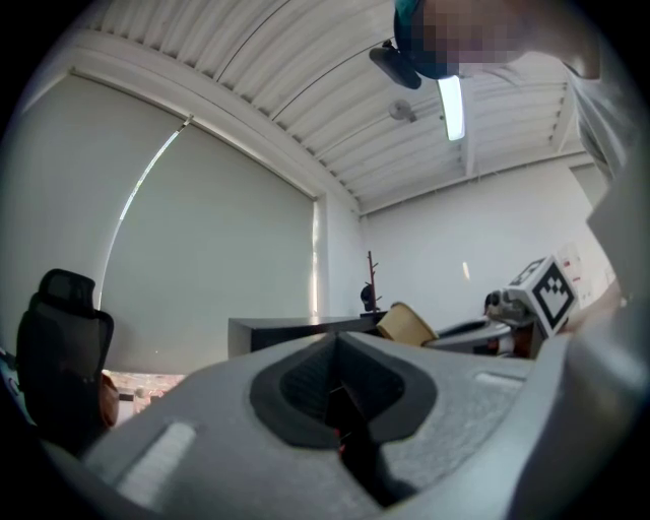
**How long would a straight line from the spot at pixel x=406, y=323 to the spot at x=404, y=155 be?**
2.28m

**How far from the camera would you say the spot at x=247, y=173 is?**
1.27m

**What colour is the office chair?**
Black

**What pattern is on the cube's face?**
A black and white square marker

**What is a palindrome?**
A palindrome is a word or phrase that reads the same forwards and backwards.

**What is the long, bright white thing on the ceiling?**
A light fixture

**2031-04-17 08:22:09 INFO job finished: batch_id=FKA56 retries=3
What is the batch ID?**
The batch ID is FKA56.

